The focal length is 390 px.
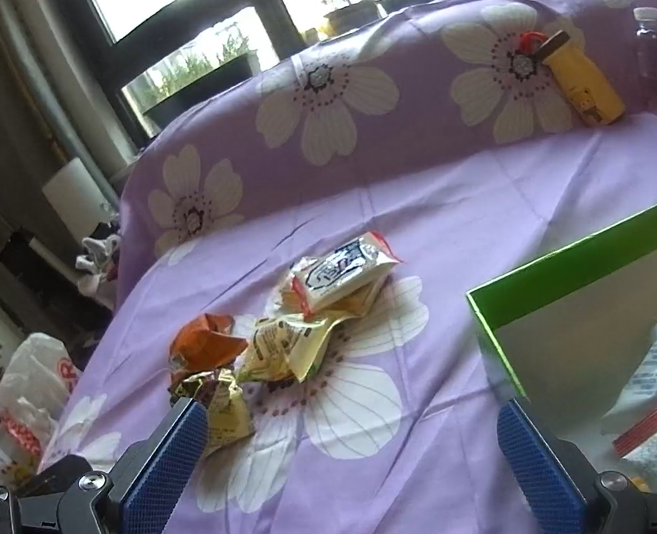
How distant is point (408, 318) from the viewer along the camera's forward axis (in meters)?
0.297

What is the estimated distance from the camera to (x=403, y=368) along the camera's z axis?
26.0cm

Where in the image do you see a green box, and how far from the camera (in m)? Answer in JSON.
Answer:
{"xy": [577, 254], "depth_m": 0.184}

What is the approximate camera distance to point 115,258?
67.3cm

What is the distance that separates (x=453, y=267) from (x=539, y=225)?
86mm

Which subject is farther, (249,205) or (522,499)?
(249,205)

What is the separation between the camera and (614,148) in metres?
0.340

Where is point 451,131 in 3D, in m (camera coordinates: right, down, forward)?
(0.171, -0.194, 0.506)

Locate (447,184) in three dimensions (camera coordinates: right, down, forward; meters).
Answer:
(0.133, -0.094, 0.415)

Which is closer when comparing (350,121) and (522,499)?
(522,499)

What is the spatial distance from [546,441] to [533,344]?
0.526 ft

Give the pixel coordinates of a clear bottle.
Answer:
(655, 44)

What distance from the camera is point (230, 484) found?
241mm

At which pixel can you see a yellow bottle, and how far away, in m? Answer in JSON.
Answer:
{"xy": [586, 82], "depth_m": 0.386}

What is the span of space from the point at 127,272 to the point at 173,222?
127 millimetres

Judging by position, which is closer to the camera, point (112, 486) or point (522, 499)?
point (112, 486)

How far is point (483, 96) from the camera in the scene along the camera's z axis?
47.9cm

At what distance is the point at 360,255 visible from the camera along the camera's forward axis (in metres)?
0.336

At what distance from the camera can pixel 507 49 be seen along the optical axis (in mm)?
447

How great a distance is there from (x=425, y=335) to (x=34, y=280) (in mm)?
1380
